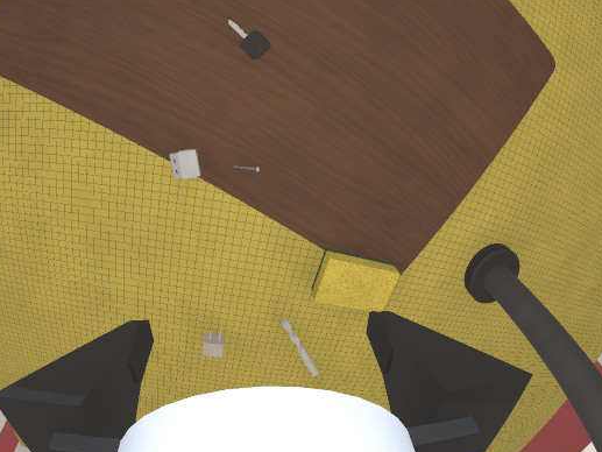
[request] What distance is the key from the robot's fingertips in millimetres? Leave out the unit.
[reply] 302
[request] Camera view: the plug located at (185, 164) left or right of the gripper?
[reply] left
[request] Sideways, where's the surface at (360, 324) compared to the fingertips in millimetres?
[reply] right by 147
